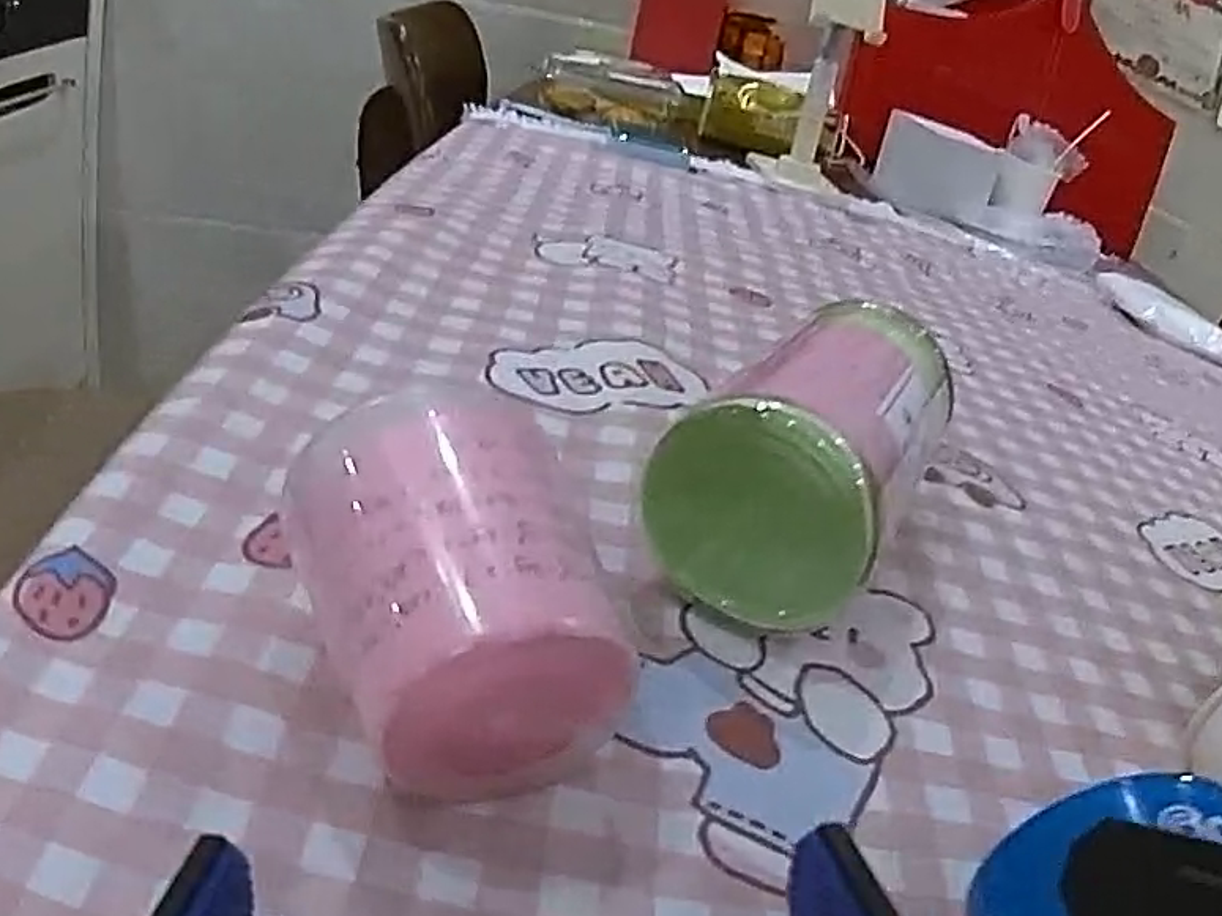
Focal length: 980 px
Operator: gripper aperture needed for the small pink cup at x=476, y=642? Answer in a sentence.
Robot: To grasp the small pink cup at x=476, y=642, the gripper must open about 5.6 centimetres.
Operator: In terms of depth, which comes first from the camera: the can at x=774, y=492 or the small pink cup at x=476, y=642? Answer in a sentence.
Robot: Of the can at x=774, y=492 and the small pink cup at x=476, y=642, nearest the camera position is the small pink cup.
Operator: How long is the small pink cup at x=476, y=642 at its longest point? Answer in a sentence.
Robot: The maximum extent of the small pink cup at x=476, y=642 is roughly 8.8 centimetres.
